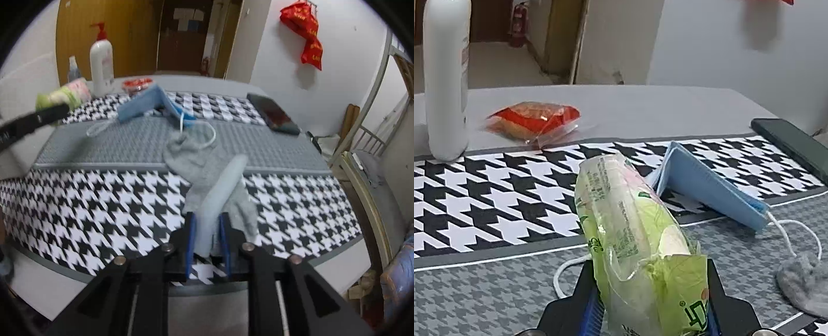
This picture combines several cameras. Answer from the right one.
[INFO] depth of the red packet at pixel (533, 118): 13.2 inches
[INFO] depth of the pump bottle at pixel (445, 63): 9.6 inches
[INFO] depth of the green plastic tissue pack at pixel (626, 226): 4.4 inches
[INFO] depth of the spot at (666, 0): 48.9 inches
